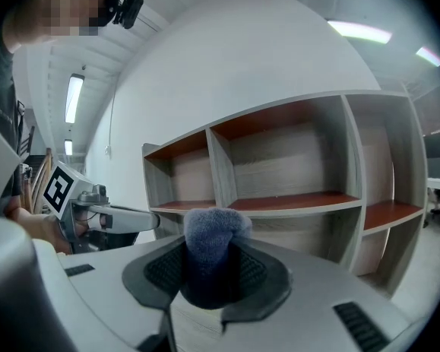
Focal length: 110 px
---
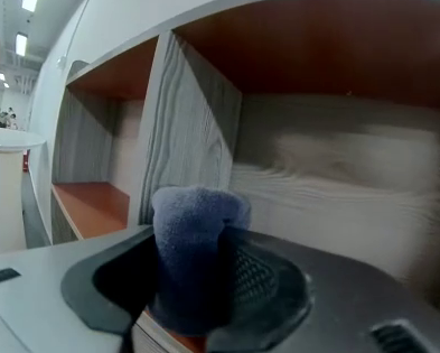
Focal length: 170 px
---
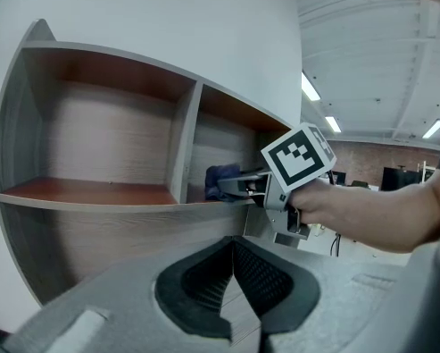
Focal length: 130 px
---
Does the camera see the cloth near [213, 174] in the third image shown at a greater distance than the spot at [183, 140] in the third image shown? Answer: Yep
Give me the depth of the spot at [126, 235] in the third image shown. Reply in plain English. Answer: That's 11.6 inches.
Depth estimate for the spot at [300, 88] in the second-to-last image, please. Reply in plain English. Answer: It's about 6.3 inches away.
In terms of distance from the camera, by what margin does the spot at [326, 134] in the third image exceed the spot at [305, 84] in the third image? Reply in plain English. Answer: 93.7 inches farther.
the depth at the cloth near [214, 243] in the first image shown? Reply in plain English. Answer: Looks like 3.2 inches.
